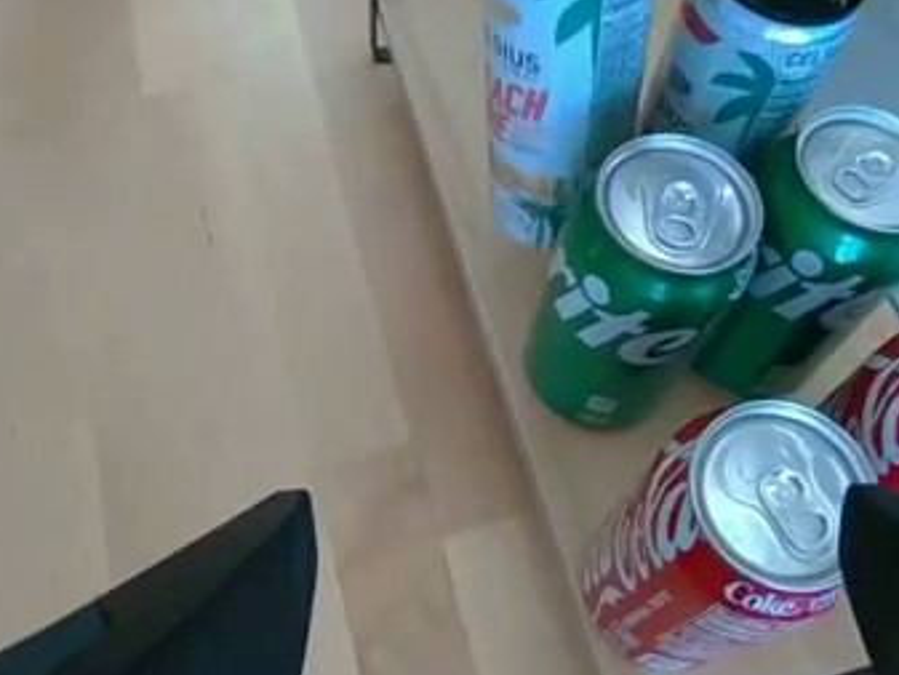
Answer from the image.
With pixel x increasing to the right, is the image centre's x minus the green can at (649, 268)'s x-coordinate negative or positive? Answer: negative
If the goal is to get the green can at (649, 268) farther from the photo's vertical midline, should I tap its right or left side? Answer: left
